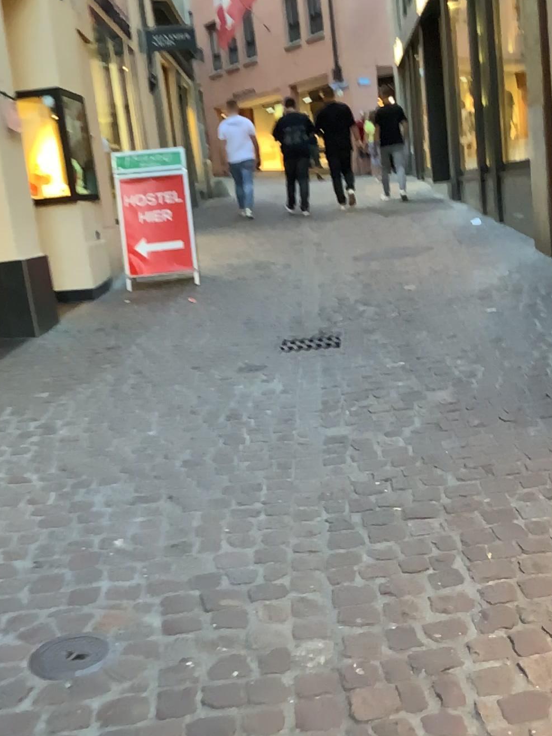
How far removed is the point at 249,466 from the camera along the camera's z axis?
131 inches

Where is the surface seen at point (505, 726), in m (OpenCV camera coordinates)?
(0.45, 0.70, 1.74)

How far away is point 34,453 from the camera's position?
3.69 m

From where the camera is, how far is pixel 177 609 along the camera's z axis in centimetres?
236

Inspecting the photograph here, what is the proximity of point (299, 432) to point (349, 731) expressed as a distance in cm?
189

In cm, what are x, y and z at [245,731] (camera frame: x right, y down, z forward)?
(-6, 75, 185)

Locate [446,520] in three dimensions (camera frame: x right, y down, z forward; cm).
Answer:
(51, 46, 267)

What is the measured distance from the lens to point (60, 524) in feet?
9.73

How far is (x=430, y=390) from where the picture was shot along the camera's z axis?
392cm

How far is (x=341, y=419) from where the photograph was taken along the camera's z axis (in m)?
3.72

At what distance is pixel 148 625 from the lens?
2.29m

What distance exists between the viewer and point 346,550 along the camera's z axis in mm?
2597

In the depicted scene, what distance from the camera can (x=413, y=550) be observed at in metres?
2.53
